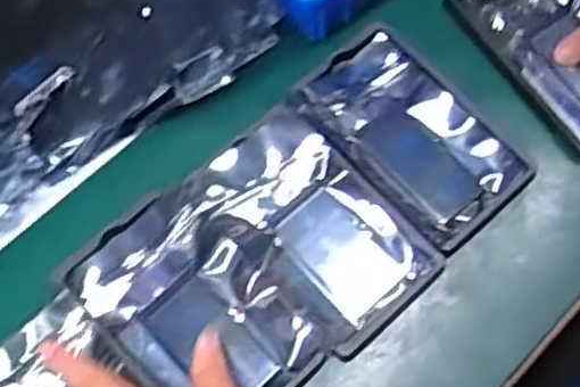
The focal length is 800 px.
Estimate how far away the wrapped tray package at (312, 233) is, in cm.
52.6
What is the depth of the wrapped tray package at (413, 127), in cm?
55.9
